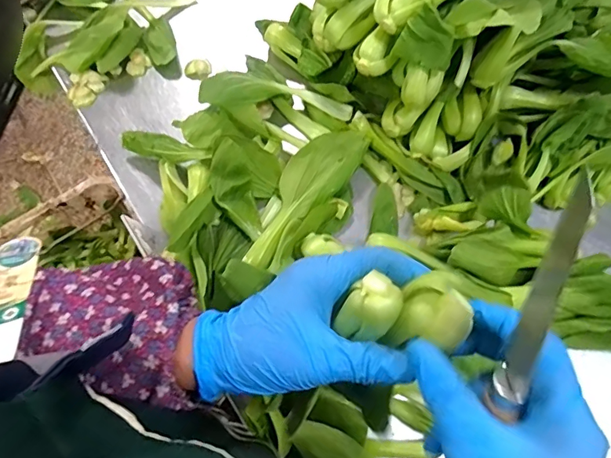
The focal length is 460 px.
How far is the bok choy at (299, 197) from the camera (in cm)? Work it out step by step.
Edge pixels: (348, 131), (258, 268)
Physical span ≈ 17.7 cm
Span in pixels = √((348 - 258)² + (268 - 131)²) = 164 px
Depth = focal length · physical span / span in pixels = 460 · 17.7 / 164 = 49.6 cm
